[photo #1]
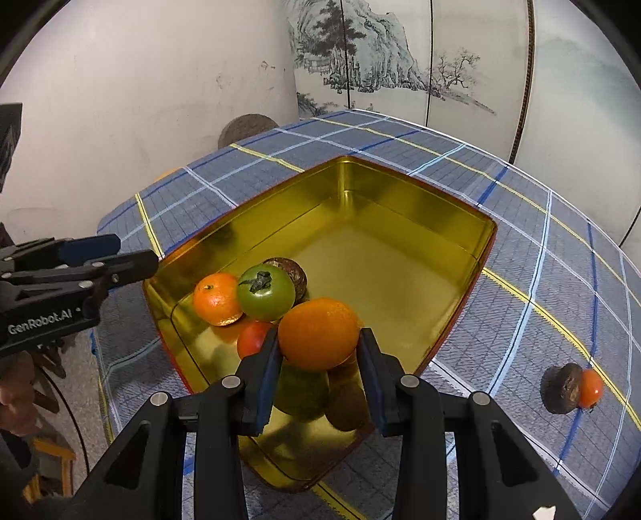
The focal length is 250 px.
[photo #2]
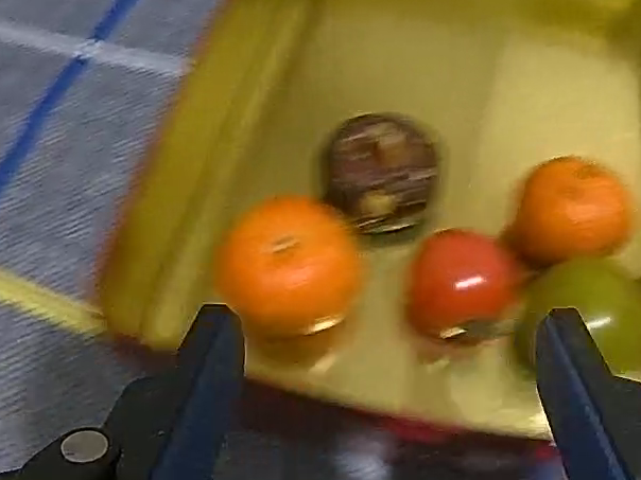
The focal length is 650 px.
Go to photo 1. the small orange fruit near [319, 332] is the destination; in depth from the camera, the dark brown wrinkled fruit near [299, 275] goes closer
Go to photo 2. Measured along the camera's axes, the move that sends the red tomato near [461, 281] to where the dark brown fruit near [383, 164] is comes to 2.1 centimetres left, 3.2 centimetres up and 2.5 centimetres forward.
